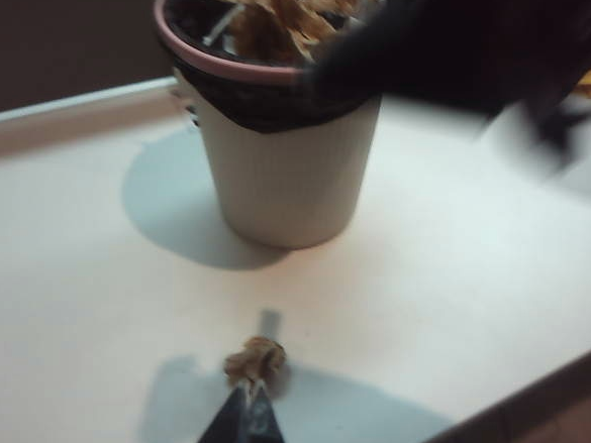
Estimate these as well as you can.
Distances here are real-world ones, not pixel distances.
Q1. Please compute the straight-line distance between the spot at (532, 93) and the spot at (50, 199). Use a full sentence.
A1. The segment joining the spot at (532, 93) and the spot at (50, 199) has a length of 24.7 in.

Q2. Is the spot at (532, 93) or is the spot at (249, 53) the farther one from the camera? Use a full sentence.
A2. Seen from the camera, of the spot at (532, 93) and the spot at (249, 53) the further one is the spot at (249, 53).

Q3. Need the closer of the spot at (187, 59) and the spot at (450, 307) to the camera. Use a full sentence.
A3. For the spot at (187, 59) versus the spot at (450, 307), closer to the camera is the spot at (187, 59).

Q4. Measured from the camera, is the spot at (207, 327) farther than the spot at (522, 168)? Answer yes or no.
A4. No.

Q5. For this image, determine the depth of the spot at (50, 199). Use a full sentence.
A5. The distance from the camera to the spot at (50, 199) is 25.0 in.

